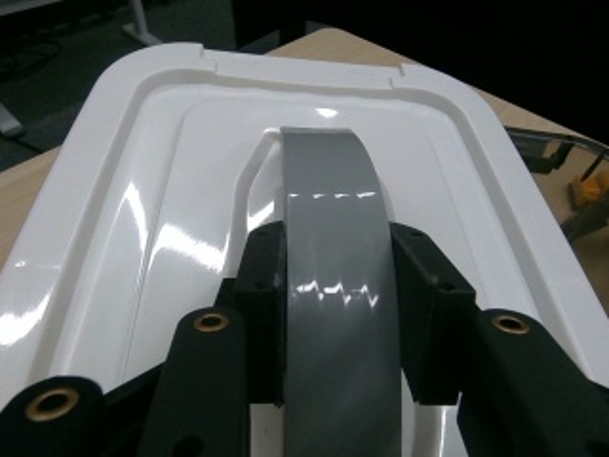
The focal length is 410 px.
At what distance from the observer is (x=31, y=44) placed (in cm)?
192.5

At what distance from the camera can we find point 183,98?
0.168 metres

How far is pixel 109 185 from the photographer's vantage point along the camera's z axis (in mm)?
129

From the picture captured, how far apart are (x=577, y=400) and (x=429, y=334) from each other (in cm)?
2.4

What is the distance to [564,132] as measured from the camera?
1.725 ft

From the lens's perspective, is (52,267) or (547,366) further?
(52,267)

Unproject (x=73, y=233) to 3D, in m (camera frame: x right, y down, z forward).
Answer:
(-0.059, 0.001, 0.104)

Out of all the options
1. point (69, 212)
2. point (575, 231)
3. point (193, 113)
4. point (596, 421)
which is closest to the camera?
point (596, 421)

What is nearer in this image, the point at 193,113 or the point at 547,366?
the point at 547,366

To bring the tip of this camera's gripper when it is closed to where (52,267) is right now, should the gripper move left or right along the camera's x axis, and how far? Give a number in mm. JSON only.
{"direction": "left", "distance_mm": 69}

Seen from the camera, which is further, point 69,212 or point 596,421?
point 69,212

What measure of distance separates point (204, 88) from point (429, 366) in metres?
0.144

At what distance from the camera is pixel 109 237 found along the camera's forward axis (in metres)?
0.116

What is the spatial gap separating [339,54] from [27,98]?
157.0cm

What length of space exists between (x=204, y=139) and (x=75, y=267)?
7.2 centimetres

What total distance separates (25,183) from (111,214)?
35.5 cm

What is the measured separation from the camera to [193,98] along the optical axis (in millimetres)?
168

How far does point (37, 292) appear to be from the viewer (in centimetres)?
9.3

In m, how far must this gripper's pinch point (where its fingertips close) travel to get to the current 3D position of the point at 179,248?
0.045

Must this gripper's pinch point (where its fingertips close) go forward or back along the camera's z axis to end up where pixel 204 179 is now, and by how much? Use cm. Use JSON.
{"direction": "forward", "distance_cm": 2.8}

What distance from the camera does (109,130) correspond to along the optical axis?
0.138 m

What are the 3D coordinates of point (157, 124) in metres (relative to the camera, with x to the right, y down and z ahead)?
(-0.057, -0.040, 0.158)

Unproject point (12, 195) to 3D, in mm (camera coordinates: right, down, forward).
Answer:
(-281, -32, 388)

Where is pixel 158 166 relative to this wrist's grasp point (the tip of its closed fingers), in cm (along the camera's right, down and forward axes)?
(-5.9, -2.8, 2.9)

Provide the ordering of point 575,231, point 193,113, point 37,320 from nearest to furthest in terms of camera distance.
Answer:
point 37,320 < point 193,113 < point 575,231

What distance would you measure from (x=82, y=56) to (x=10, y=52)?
0.325 meters

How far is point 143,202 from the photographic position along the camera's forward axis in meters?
0.128
